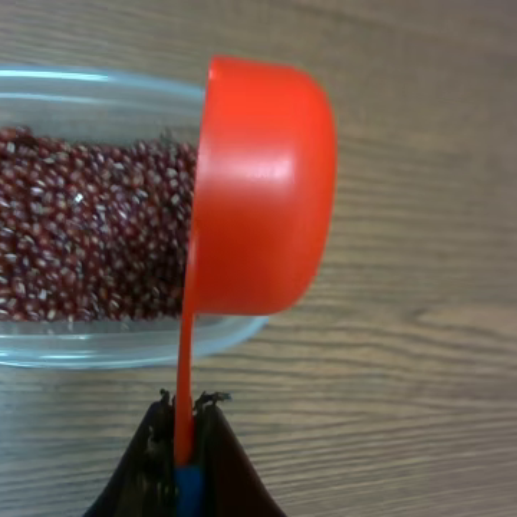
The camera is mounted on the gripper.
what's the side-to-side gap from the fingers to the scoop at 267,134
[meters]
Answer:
Right by 0.016 m
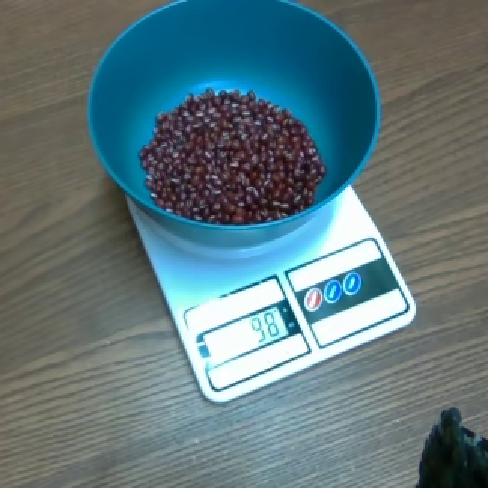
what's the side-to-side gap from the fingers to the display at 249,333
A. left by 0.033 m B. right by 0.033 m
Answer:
B. right by 0.033 m
